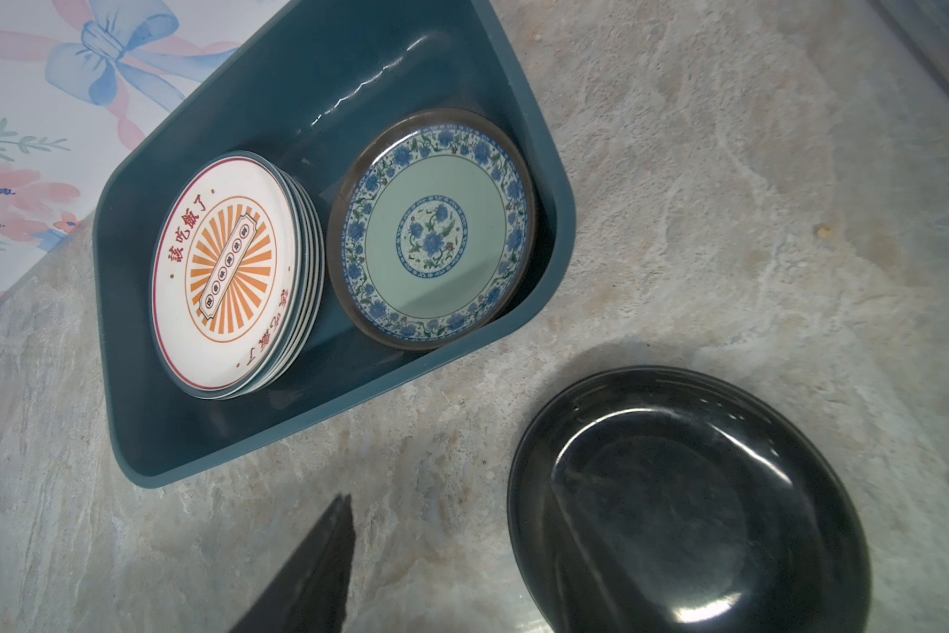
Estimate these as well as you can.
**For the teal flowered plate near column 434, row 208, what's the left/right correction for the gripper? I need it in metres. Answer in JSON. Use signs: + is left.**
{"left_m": 0.010}

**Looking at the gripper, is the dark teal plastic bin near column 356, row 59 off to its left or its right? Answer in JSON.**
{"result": "left"}

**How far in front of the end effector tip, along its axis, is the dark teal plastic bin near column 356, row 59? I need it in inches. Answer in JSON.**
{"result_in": 10.5}

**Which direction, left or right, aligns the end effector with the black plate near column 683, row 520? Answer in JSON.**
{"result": "right"}

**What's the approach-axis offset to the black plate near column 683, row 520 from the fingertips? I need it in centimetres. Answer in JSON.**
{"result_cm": 6.0}

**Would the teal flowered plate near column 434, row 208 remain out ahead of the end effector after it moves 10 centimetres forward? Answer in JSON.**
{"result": true}

